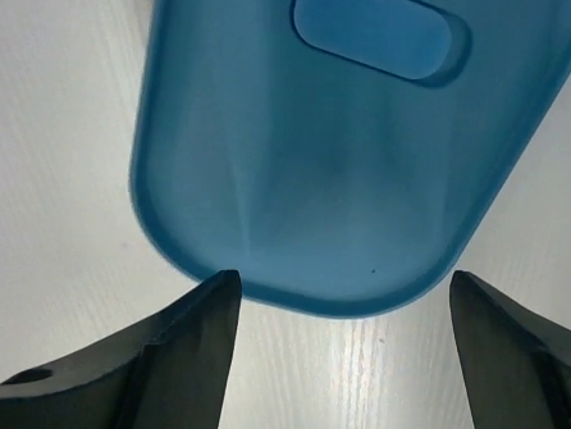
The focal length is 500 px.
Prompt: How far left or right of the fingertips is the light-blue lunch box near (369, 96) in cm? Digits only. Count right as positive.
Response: 0.7

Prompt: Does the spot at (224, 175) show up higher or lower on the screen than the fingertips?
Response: higher

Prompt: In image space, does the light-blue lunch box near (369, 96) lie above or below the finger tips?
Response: above

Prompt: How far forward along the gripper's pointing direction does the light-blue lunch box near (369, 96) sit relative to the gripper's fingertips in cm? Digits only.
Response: 2.9

